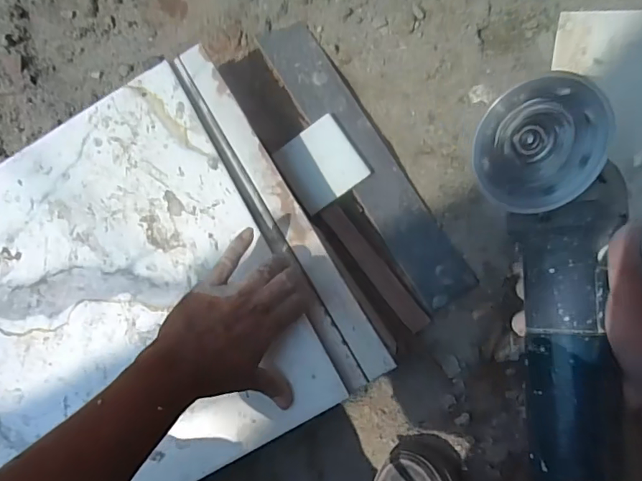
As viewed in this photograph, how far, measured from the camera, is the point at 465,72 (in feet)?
1.881

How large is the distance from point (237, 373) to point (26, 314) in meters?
0.266

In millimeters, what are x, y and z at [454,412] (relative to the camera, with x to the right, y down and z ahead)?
(146, 188, 540)

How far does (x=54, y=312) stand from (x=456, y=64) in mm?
526

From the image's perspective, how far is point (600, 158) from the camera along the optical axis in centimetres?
30.2

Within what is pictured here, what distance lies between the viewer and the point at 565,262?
12.89 inches

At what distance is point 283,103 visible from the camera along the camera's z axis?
606mm

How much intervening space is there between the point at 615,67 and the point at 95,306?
0.593m

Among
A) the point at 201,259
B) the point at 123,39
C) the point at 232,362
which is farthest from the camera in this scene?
the point at 123,39

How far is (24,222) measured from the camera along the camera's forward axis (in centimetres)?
53.7

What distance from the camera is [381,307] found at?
1.850ft

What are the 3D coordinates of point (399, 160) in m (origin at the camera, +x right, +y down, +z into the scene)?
(0.092, -0.094, 0.577)

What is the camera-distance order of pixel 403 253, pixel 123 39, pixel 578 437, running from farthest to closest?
pixel 123 39 > pixel 403 253 > pixel 578 437

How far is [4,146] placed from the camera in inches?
26.09

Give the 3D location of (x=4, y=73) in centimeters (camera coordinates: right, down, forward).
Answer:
(-42.4, -22.4, 66.2)

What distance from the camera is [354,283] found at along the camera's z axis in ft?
1.878

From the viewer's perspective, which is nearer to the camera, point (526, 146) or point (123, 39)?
point (526, 146)

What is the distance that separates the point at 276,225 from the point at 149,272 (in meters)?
0.139

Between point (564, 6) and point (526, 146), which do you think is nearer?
point (526, 146)

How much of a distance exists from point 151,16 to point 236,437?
542 mm

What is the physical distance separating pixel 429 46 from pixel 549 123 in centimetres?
30.4

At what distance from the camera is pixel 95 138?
0.535 meters

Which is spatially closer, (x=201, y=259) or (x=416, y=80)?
(x=201, y=259)
